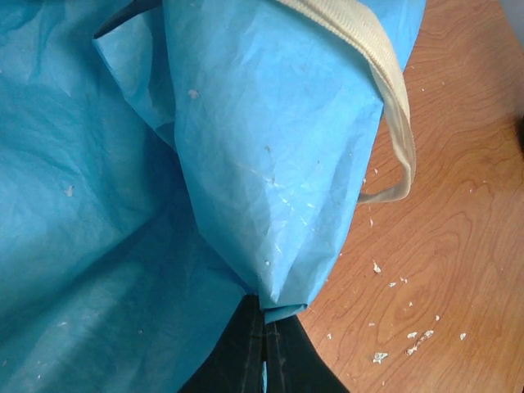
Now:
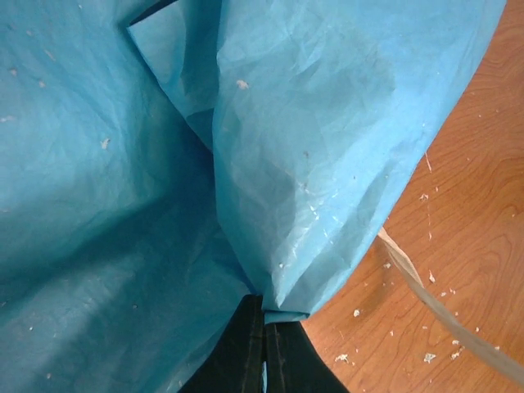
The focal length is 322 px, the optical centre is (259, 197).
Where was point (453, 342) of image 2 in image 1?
[409, 336]
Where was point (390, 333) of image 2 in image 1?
[328, 336]
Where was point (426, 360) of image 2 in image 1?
[375, 361]
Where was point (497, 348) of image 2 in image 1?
[463, 335]
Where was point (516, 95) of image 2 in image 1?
[463, 66]
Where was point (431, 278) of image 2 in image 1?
[376, 269]
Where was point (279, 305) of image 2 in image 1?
moved
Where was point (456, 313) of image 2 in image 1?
[410, 304]
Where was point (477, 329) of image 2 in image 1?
[437, 317]
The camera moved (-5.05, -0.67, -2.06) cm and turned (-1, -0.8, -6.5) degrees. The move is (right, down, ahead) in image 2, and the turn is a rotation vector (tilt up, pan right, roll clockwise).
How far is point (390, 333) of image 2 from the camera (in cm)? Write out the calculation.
Match in image 1: (328, 336)
Lens distortion: small
Corrected for the turn = (328, 336) rotated by (1, 0.8, 6.5) degrees = (316, 337)
Disparity in x = 316 - 390 = -74 px
Pixels from centre = 316 - 259 = 57 px
Depth = (focal length * move right - pixels from centre * move ahead) / disparity = (322 * (-5.05) - 57 * (-2.06)) / (-74) = (-1626.1 - (-117.42)) / (-74) = -1508.68 / (-74) = 20.4 cm
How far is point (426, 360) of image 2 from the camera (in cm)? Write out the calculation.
Match in image 1: (375, 361)
Lens distortion: small
Corrected for the turn = (375, 361) rotated by (1, 0.8, 6.5) degrees = (360, 367)
Disparity in x = 360 - 426 = -66 px
Pixels from centre = 360 - 259 = 101 px
Depth = (focal length * move right - pixels from centre * move ahead) / disparity = (322 * (-5.05) - 101 * (-2.06)) / (-66) = (-1626.1 - (-208.06)) / (-66) = -1418.04 / (-66) = 21.5 cm
